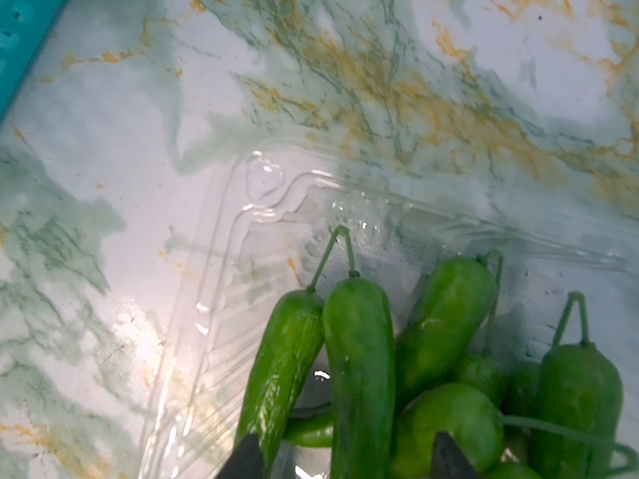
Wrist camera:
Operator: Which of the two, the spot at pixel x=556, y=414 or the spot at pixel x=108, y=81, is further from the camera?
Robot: the spot at pixel x=108, y=81
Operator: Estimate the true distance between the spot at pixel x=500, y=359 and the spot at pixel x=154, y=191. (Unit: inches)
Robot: ~5.8 inches
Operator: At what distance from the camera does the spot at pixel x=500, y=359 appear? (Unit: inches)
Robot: ~5.9 inches
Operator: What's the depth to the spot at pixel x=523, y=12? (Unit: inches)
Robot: ~5.7 inches
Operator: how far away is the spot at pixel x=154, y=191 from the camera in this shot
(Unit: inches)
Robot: ~6.5 inches
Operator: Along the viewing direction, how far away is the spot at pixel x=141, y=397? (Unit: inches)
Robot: ~6.6 inches
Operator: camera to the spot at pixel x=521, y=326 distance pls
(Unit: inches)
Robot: ~5.9 inches
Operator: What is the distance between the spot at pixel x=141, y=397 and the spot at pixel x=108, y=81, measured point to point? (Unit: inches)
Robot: ~4.8 inches
